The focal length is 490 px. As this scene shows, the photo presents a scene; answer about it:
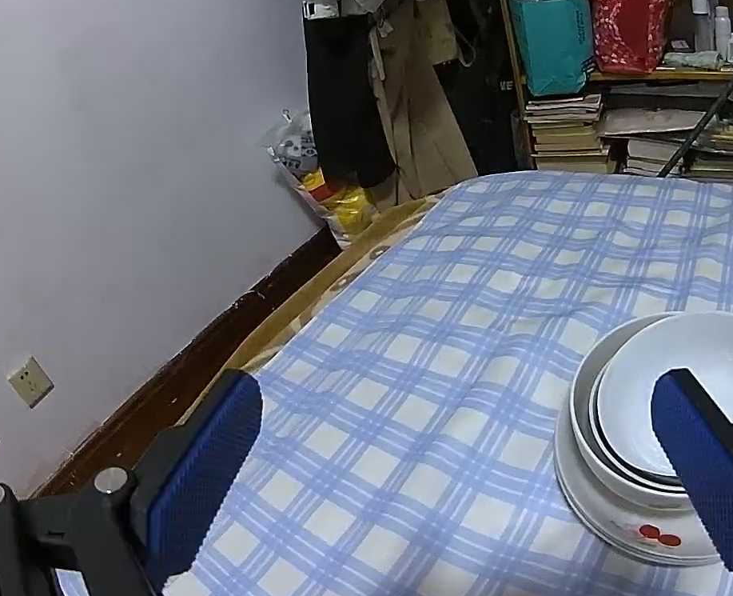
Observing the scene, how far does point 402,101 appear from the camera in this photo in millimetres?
1180

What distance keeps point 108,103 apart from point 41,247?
0.35 m

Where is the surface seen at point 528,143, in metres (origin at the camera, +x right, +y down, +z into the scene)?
(0.418, -0.401, 1.193)

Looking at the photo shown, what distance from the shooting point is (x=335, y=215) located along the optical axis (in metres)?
1.34

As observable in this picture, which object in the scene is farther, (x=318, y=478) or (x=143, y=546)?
(x=318, y=478)

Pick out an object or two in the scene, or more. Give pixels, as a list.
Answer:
- wall (25,75)

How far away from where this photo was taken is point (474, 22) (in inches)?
46.61

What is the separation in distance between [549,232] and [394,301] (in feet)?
0.64

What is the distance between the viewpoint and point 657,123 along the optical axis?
1.00 metres

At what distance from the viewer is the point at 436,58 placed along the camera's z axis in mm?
1119

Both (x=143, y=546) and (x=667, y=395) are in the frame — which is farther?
(x=667, y=395)

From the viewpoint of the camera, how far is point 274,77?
1.25 meters

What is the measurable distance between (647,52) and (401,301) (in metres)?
0.89

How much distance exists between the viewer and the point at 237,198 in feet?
4.15

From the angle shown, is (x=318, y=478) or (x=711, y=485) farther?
(x=318, y=478)

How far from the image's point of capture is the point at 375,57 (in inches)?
42.34

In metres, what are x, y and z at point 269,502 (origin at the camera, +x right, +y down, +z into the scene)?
(-0.080, 0.159, 0.360)

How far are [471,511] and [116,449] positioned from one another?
108.3 centimetres
